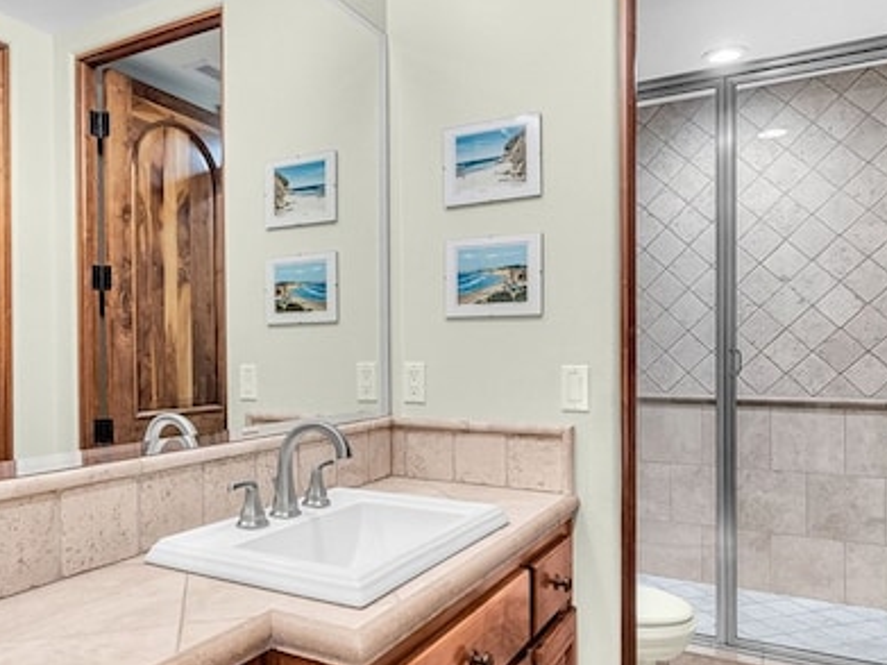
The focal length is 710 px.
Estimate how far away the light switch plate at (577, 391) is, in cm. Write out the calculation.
Endpoints: (575, 364), (575, 413)
Physical size: about 11.9 cm
Size in the image = 413 - 364 = 49 px
Depth = focal length * physical size / size in the image = 710 * 11.9 / 49 = 172.4 cm
